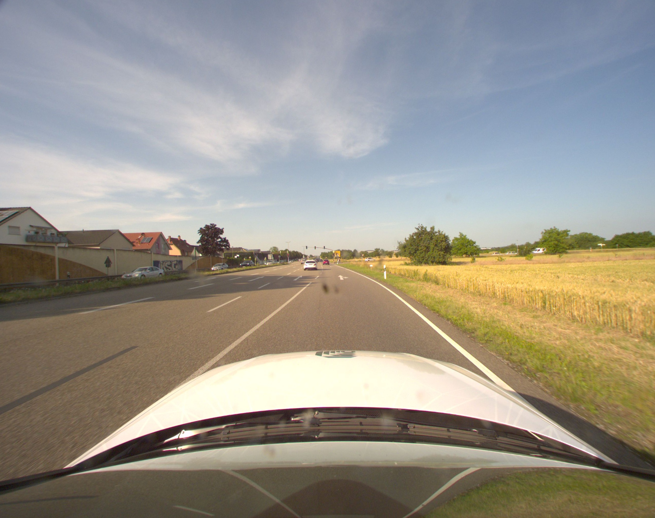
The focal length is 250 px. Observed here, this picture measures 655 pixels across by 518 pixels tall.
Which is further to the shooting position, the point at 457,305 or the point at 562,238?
the point at 562,238

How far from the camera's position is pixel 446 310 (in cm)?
721

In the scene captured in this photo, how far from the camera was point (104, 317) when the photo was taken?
6678 millimetres

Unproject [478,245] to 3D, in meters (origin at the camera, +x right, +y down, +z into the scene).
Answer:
(43.07, -3.42, 71.91)

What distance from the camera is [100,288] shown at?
41.0 feet

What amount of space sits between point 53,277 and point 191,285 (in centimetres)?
1641

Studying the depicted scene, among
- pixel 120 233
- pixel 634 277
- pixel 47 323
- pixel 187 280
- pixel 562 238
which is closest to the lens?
pixel 47 323

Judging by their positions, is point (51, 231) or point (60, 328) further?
point (51, 231)

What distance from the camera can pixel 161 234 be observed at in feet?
223

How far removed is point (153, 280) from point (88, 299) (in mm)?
6793

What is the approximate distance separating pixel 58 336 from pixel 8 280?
22186 mm

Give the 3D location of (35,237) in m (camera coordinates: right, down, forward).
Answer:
(-44.71, -2.96, 36.97)

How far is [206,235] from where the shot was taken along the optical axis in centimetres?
6320

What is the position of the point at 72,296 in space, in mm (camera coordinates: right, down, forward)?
(-11456, 1709, 10832)

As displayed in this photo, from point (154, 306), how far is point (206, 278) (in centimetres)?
1409

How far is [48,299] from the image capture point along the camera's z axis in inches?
388

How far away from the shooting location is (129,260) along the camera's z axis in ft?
96.2

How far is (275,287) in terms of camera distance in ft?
44.8

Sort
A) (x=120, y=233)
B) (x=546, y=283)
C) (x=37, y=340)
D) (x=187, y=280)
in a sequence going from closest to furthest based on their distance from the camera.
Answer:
(x=37, y=340), (x=546, y=283), (x=187, y=280), (x=120, y=233)

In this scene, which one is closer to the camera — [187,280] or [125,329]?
[125,329]

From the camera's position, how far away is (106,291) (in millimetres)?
12527

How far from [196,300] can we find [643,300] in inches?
495

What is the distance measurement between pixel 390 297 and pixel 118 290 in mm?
13948
